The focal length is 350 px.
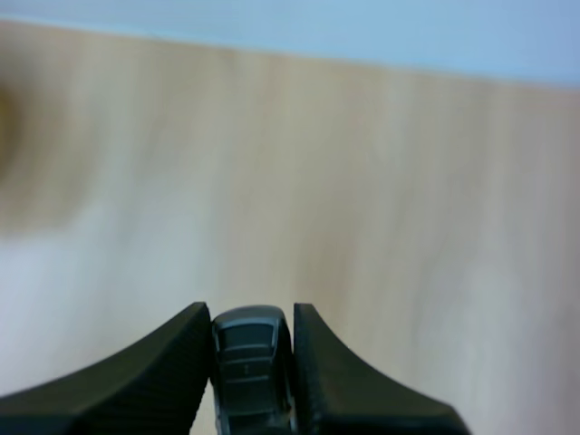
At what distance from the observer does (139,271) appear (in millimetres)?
275

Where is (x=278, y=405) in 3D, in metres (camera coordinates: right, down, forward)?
(-0.004, 0.053, 0.101)

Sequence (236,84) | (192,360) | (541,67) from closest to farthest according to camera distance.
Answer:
(192,360) < (541,67) < (236,84)

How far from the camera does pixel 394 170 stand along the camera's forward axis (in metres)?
0.263

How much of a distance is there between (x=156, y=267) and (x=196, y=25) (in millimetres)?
193

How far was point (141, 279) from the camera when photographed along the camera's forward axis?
0.273 m

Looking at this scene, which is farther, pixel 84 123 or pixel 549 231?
pixel 84 123

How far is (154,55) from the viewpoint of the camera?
0.308 meters

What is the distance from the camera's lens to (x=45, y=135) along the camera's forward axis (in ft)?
1.011

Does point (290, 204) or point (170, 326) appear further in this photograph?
point (290, 204)

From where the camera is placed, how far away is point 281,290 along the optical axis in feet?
0.848

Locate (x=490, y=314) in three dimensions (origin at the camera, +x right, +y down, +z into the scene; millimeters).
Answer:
(136, 64, 238)

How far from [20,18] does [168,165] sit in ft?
0.713

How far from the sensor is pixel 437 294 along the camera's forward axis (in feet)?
0.802

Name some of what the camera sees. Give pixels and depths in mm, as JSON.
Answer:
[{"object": "toy car", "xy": [246, 358], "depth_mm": 104}]

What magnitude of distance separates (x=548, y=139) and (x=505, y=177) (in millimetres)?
43

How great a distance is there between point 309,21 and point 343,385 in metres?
0.243

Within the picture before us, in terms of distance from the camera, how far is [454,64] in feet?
0.822
